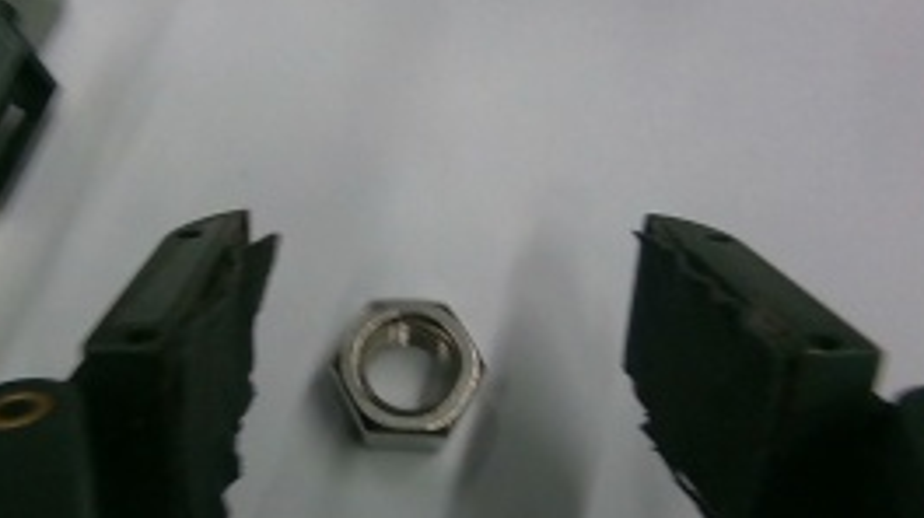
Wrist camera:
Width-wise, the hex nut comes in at 0.9 inches.
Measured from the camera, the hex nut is 4.7 inches away.
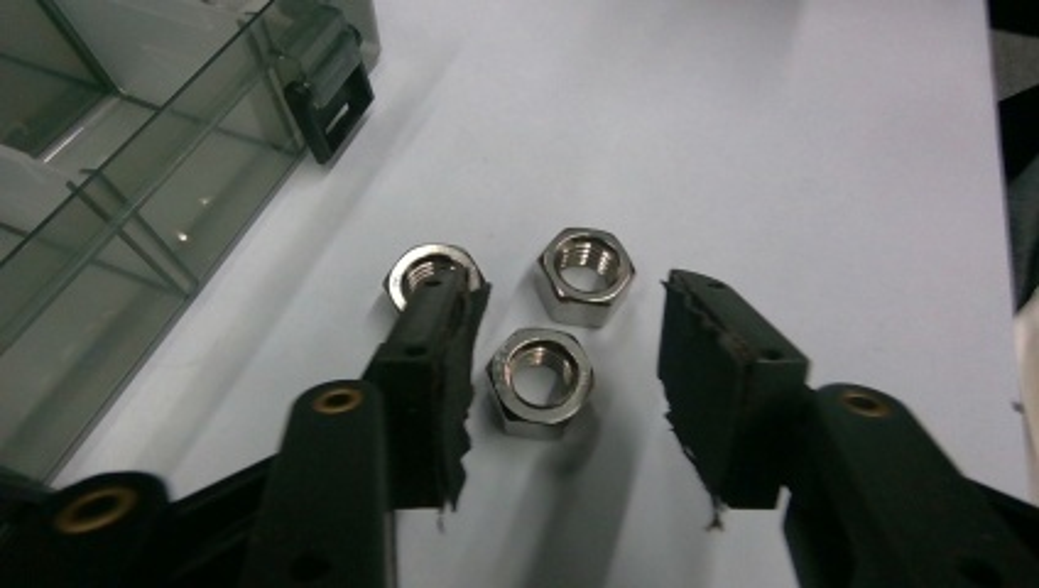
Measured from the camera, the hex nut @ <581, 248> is 5.1 inches away.
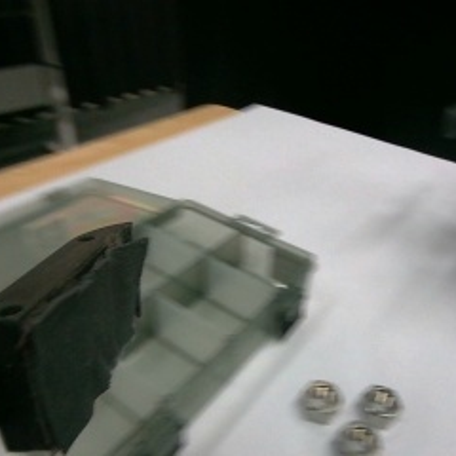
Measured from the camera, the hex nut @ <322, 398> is 9.6 inches away.
